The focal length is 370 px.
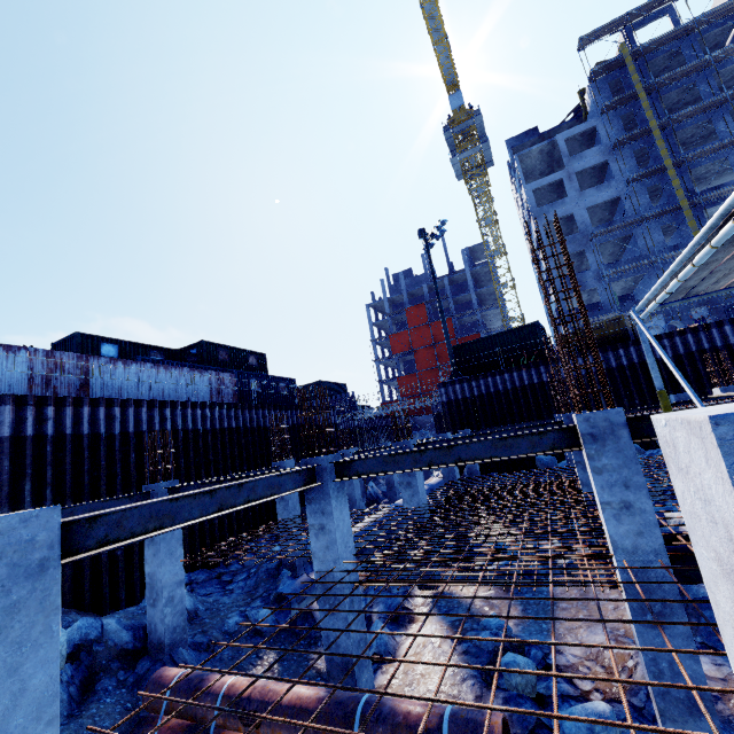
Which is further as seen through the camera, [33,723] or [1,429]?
[1,429]

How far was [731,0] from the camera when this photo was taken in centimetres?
3128

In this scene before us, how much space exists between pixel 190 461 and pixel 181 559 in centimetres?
679

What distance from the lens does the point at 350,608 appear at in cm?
675

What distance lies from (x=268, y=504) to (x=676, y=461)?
65.0 feet

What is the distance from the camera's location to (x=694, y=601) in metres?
3.68

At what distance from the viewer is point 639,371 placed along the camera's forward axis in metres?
19.5

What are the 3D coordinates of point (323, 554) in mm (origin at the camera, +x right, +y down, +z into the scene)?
(-816, 3559, 6965)

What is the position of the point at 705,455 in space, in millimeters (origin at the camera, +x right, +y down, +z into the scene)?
(978, 257, 1060)

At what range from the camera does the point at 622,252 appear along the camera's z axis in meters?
39.2

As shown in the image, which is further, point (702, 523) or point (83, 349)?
point (83, 349)

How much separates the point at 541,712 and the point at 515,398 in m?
21.0

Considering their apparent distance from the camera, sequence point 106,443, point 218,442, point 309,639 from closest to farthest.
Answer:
point 309,639, point 106,443, point 218,442

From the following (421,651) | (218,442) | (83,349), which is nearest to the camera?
(421,651)

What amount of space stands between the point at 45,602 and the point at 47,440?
1086 centimetres

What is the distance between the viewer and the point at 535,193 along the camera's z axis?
3981cm

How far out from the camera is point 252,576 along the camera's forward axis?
13477 millimetres

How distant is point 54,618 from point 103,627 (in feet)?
27.1

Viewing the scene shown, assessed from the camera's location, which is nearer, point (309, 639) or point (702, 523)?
point (702, 523)

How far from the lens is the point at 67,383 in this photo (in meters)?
14.2

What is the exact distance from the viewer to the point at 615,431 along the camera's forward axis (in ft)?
17.1

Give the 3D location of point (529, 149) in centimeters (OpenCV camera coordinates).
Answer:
(1726, -2311, 3903)

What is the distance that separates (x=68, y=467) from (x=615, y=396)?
2438 cm
